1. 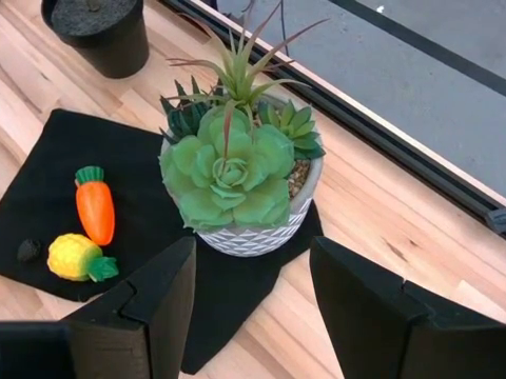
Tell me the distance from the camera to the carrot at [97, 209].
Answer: 367 mm
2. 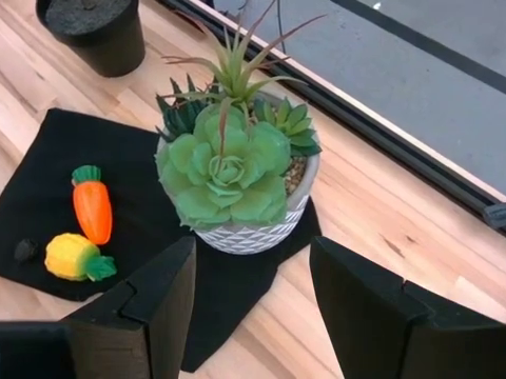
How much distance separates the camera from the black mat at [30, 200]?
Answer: 398 mm
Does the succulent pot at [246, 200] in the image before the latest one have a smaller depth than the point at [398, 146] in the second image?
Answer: yes
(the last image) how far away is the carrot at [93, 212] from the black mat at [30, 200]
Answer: 104 mm
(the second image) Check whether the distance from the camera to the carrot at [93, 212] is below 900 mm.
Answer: yes
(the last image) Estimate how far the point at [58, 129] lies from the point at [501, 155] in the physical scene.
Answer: 1508 mm
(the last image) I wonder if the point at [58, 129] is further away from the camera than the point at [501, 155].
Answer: no
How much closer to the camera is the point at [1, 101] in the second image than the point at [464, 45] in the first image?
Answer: 1099 mm
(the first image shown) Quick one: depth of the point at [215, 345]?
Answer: 336 mm
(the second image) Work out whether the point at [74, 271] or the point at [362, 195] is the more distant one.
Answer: the point at [362, 195]
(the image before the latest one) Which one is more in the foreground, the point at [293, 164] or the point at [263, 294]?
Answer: the point at [293, 164]
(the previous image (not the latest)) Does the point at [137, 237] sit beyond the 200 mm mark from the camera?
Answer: yes
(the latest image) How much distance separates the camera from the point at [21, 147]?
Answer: 435 mm
